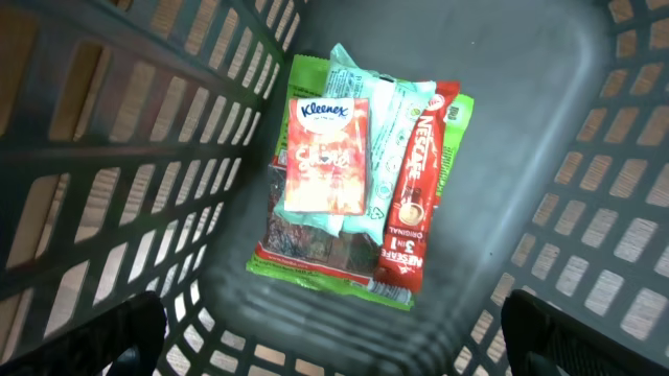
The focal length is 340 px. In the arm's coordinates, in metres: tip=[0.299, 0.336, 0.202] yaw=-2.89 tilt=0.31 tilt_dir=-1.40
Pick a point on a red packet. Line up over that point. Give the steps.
Red packet: at (326, 168)
Going straight down, the gripper lands at: (329, 214)
Gap right in the image ≈ -0.002 m
Gap up in the image ≈ 0.028 m
Image right, in the arm's axes = (cos(yaw), sin(yaw)) = (cos(-2.89), sin(-2.89)) = (-0.969, -0.249)
Image up, in the arm's axes = (-sin(yaw), cos(yaw)) = (0.249, -0.969)
Move = gap right · image right + gap up · image up = -0.002 · (-0.969, -0.249) + 0.028 · (0.249, -0.969) = (0.009, -0.027) m
Target = tip + move = (0.299, 0.336) + (0.009, -0.027) = (0.308, 0.309) m
Length of the move = √(0.009² + (-0.027)²) = 0.028 m
Lined up already (within 0.02 m)? 0.028 ≥ 0.02, so no
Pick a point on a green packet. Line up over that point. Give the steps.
Green packet: at (324, 262)
Going straight down, the gripper lands at: (329, 214)
Gap right in the image ≈ -0.004 m
Gap up in the image ≈ -0.047 m
Image right, in the arm's axes = (cos(yaw), sin(yaw)) = (cos(-2.89), sin(-2.89)) = (-0.969, -0.249)
Image up, in the arm's axes = (-sin(yaw), cos(yaw)) = (0.249, -0.969)
Move = gap right · image right + gap up · image up = -0.004 · (-0.969, -0.249) + (-0.047) · (0.249, -0.969) = (-0.008, 0.047) m
Target = tip + move = (0.299, 0.336) + (-0.008, 0.047) = (0.291, 0.383) m
Length of the move = √((-0.008)² + 0.047²) = 0.048 m
Lined up already (within 0.02 m)? 0.048 ≥ 0.02, so no
